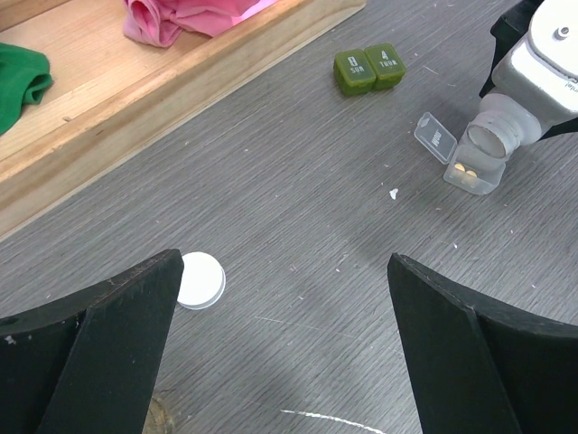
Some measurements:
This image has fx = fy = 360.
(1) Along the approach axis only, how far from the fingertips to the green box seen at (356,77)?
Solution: 21.6 centimetres along the approach axis.
